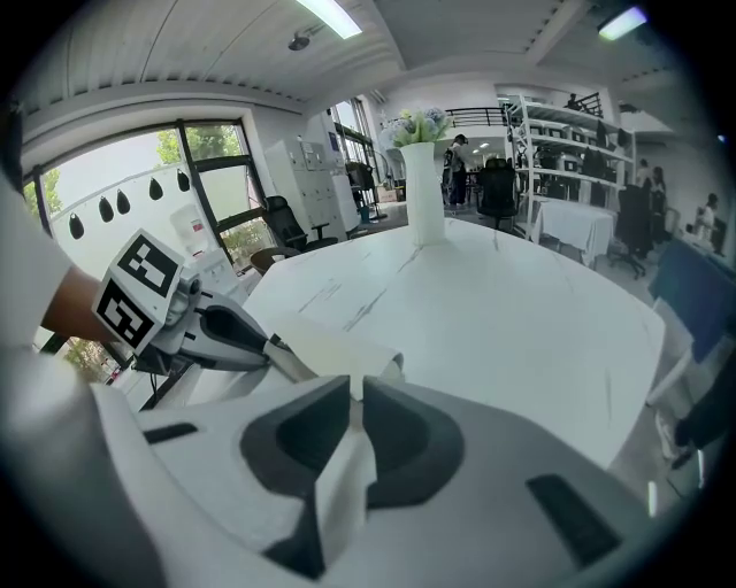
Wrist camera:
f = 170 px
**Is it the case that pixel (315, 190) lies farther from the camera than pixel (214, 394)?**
yes

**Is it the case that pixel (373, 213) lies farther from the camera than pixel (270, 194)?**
yes

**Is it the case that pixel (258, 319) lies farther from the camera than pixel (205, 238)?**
no

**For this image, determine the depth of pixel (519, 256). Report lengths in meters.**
0.27 metres

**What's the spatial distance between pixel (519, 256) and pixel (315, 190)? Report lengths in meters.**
2.68 metres

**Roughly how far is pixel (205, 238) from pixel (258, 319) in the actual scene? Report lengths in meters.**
1.67 metres

